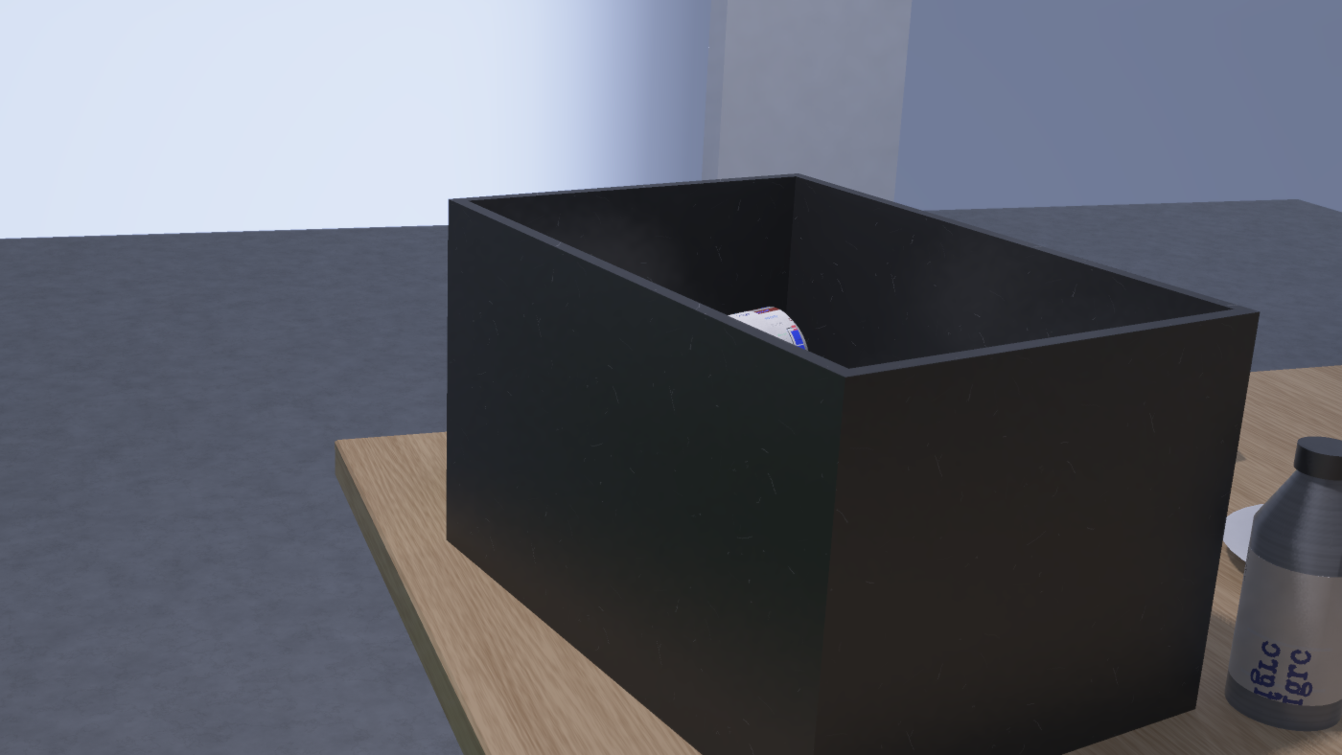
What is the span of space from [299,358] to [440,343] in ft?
1.248

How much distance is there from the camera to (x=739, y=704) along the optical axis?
2.516 ft

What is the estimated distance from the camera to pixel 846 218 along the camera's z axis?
3.460 ft

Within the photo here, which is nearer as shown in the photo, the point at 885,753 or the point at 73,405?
the point at 885,753

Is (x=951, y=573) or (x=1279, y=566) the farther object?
(x=1279, y=566)

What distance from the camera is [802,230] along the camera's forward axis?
1.096 m

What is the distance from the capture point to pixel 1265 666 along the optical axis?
851 mm

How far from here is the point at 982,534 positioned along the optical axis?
0.739 meters

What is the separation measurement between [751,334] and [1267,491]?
62.4 cm

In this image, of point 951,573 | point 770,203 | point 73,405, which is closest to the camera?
point 951,573

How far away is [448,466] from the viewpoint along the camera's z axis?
1019 mm

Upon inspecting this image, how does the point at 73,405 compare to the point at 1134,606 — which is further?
the point at 73,405

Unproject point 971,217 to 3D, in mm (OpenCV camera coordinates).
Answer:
(1144, -608, 6208)

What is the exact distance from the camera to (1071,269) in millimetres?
895

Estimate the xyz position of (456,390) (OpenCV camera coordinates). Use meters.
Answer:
(-0.131, 0.008, 0.994)

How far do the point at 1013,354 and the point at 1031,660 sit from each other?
0.162 meters

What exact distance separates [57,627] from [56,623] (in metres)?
0.015

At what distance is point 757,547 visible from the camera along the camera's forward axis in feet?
2.419

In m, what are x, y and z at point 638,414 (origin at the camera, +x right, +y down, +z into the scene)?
(-0.016, 0.018, 0.812)

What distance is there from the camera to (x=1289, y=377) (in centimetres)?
147.1

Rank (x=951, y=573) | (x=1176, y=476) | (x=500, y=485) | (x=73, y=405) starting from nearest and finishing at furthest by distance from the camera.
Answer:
(x=951, y=573)
(x=1176, y=476)
(x=500, y=485)
(x=73, y=405)

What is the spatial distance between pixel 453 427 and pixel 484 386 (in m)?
0.057

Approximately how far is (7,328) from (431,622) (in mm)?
3693
